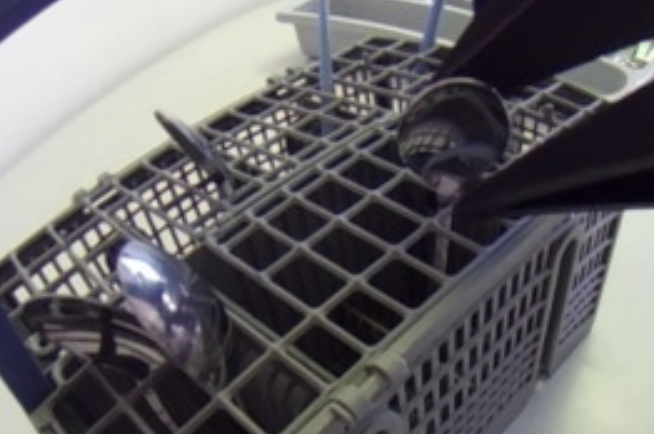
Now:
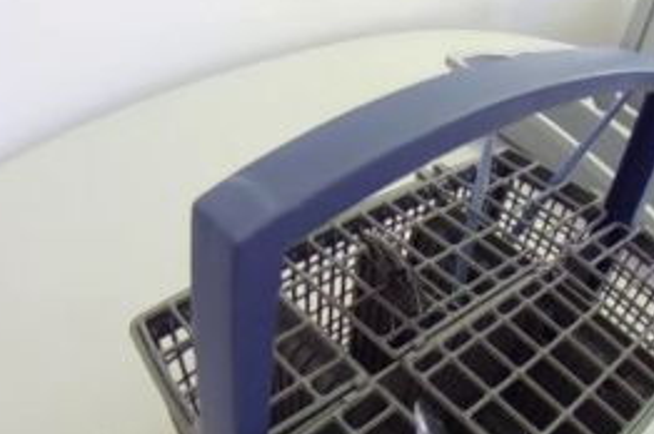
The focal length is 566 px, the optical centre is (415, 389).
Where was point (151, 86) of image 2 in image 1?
[11, 155]
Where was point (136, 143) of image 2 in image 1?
[9, 207]
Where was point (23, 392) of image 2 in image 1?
out of view
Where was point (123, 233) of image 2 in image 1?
hidden
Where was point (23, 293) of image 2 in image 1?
out of view
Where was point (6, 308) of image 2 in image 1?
out of view
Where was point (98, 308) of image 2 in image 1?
hidden
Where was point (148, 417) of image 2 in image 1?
out of view
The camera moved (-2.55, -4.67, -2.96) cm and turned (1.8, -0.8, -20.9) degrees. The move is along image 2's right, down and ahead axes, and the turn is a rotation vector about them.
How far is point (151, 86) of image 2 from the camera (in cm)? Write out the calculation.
Same point in image 1: (11, 155)
Lens distortion: too large to triangulate
Depth ≈ 50.7 cm
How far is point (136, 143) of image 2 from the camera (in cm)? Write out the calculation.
Same point in image 1: (9, 207)
Lens distortion: too large to triangulate
Depth ≈ 44.4 cm
